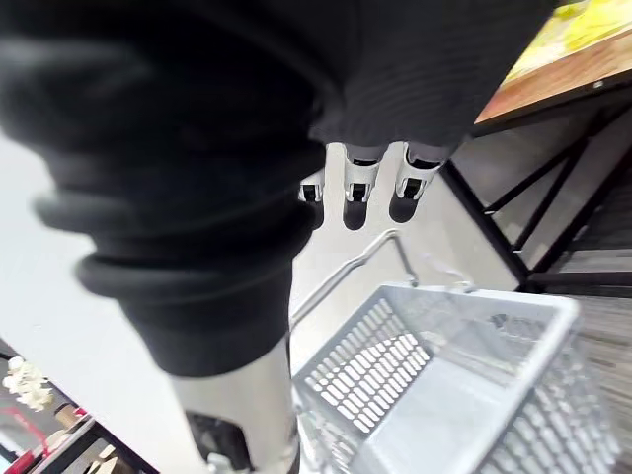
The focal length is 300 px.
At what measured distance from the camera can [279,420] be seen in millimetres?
127

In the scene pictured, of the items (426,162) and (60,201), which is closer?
(60,201)

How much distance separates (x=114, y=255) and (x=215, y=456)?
0.337ft

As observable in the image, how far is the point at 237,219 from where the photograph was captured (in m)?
0.058

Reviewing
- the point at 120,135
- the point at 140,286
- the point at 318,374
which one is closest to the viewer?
the point at 120,135

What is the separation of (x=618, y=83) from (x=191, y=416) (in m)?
0.712

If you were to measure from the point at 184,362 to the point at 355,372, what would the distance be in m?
0.530

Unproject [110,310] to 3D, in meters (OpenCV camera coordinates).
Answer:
(-0.519, 0.163, 0.782)

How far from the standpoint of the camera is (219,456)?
0.124 metres

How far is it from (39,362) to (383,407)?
2.764ft

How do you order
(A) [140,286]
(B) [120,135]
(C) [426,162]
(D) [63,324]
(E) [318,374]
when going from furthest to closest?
(D) [63,324] → (E) [318,374] → (C) [426,162] → (A) [140,286] → (B) [120,135]

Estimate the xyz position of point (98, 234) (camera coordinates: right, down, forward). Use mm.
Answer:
(-43, -3, 62)

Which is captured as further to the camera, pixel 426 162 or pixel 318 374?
pixel 318 374

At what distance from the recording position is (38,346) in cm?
74.6

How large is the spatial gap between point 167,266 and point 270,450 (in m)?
0.106

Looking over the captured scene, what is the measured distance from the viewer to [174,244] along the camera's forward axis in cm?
6.0

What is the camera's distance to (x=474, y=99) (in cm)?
6.4

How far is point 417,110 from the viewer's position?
0.066 meters

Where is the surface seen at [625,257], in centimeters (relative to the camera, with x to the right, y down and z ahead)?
(85.4, 2.3, 78.7)

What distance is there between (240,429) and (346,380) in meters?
0.486

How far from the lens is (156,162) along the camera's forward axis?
47 mm

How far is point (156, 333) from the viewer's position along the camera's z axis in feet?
0.266

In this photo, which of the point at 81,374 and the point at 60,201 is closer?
the point at 60,201
